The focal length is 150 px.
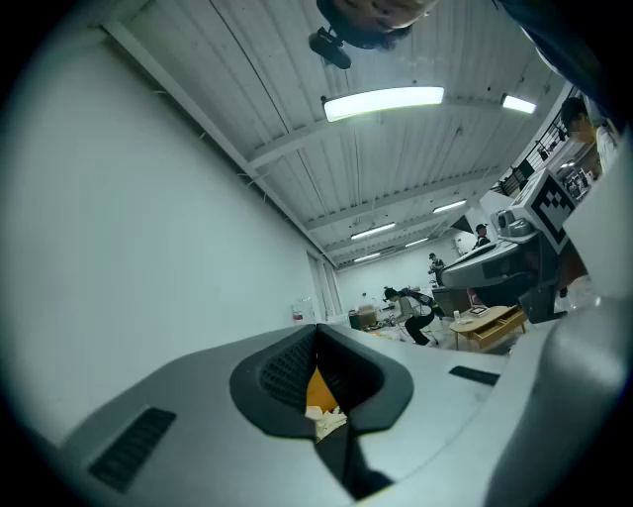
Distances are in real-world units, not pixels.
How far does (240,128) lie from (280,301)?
2.20m

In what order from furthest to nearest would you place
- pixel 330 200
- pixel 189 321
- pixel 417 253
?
pixel 417 253, pixel 330 200, pixel 189 321

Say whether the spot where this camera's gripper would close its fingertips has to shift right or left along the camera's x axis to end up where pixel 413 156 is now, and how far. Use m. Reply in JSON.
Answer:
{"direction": "right", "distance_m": 1.832}

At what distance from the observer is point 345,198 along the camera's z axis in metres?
3.11

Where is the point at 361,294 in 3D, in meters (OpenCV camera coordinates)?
(1.624, 1.481, 4.959)

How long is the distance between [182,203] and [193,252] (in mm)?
377

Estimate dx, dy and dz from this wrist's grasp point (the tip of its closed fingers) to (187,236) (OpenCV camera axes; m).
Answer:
(-0.897, -0.166, 0.738)

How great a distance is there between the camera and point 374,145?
192.7 centimetres

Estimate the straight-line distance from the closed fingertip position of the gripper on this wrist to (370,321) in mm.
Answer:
5383

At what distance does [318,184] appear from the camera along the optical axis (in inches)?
101.41

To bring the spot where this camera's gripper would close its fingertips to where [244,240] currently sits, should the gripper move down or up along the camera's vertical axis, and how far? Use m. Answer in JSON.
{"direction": "up", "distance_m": 0.187}

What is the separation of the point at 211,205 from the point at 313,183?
182.4 cm

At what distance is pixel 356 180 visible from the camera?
2.63 metres

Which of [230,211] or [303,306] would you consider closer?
[230,211]

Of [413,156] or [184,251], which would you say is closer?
[184,251]

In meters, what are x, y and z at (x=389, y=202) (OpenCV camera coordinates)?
(1.758, -1.181, 3.215)

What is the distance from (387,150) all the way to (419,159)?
0.87 m

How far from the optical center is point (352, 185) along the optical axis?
2.75 m

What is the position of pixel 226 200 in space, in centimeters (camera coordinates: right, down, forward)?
(-93.7, -54.6, 138.6)

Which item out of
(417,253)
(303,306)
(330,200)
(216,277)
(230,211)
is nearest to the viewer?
(216,277)

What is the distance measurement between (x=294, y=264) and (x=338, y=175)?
1807 millimetres

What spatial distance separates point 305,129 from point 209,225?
1.53 m

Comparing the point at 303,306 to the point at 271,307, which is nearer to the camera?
the point at 271,307

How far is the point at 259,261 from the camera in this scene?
170.5 cm

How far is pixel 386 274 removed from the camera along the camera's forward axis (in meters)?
4.95

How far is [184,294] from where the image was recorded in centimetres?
71.3

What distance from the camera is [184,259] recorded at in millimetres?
784
